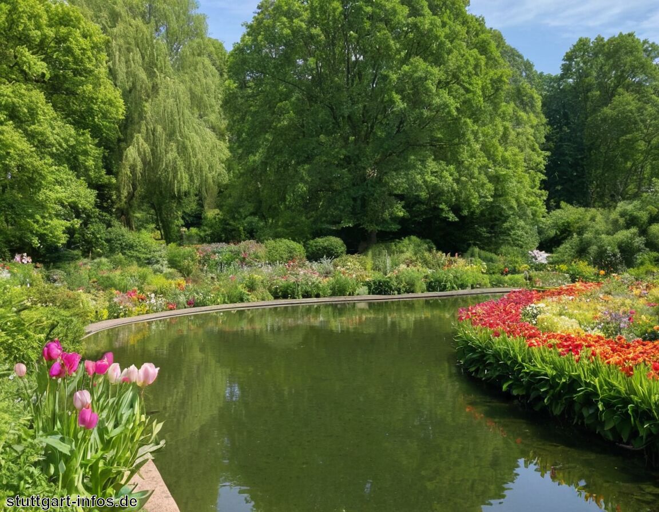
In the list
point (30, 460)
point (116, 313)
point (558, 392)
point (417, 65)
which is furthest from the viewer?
point (417, 65)

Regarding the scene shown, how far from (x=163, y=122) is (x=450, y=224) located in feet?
48.2

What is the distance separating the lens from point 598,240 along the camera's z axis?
2031cm

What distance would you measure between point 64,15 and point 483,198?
1831cm

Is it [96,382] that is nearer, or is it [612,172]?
[96,382]

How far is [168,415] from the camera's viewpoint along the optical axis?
20.7 feet

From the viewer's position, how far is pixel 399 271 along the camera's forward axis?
61.4ft

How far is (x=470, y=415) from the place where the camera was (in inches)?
250

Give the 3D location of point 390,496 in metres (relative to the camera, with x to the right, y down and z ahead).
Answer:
(0.47, 1.87, 4.38)

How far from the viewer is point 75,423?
336 cm

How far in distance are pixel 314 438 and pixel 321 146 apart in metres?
20.8

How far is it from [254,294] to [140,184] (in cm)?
1065

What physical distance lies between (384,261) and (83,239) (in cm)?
1148

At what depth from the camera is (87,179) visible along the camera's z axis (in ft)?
73.3

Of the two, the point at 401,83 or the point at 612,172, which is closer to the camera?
the point at 401,83

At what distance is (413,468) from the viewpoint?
4883mm

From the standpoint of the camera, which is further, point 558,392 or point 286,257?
point 286,257

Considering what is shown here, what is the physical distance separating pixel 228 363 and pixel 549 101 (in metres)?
44.8

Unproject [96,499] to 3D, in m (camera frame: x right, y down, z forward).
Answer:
(-1.31, 1.37, 3.18)

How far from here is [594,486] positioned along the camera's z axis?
4637 mm

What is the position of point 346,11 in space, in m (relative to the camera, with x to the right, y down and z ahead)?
(0.77, -10.77, 24.80)

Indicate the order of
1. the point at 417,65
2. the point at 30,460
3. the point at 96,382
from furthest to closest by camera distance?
the point at 417,65
the point at 96,382
the point at 30,460

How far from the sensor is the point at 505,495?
449 centimetres
